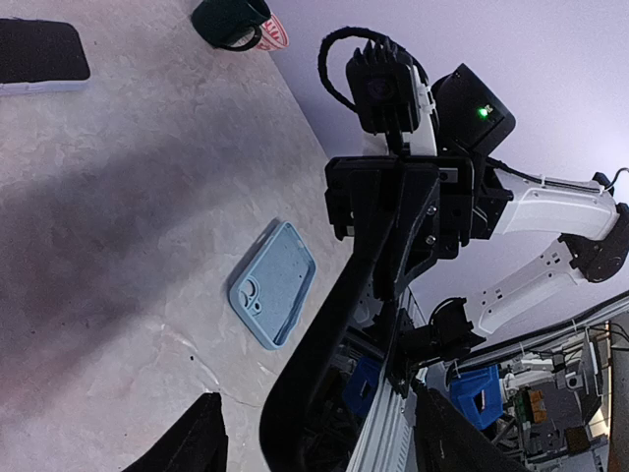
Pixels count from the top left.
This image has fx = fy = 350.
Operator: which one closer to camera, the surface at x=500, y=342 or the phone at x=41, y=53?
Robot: The phone at x=41, y=53
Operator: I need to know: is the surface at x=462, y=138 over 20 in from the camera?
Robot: No
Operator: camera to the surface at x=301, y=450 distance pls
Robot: 7.8 cm
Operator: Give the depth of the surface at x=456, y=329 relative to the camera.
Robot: 51.3 cm
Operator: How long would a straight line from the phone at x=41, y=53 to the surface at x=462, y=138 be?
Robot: 34.3 cm
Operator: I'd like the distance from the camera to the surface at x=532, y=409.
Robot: 296.5 cm
